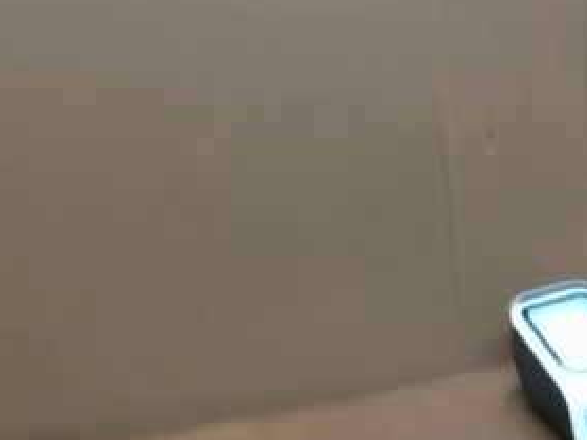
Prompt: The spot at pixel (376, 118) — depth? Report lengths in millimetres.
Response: About 625 mm.

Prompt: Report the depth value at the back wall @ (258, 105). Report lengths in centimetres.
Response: About 61.7 cm.

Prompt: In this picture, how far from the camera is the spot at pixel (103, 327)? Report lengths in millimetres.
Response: About 666 mm.

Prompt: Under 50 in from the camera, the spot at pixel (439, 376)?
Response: Yes.

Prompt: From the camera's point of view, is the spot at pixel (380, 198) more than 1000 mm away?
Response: No.

